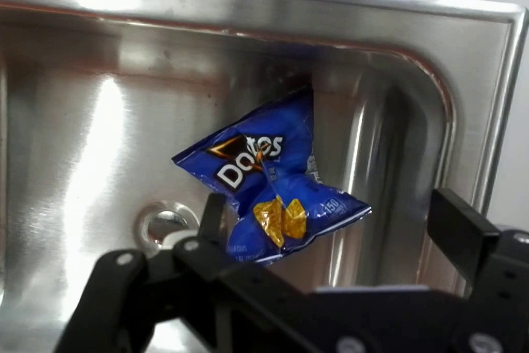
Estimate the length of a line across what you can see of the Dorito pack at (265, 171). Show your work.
Real size ≈ 11.8 cm
Endpoints: (239, 120), (304, 247)
Apparent size = √((304 - 239)² + (247 - 120)²) = 143 px
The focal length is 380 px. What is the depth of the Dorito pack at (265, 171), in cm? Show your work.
Depth = focal length · real size / apparent size = 380 · 11.8 / 143 = 31.4 cm
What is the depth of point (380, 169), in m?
0.325
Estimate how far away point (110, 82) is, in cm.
35.5
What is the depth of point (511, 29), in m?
0.229
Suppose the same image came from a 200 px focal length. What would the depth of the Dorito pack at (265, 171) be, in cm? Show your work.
Depth = focal length · real size / apparent size = 200 · 11.8 / 143 = 16.5 cm
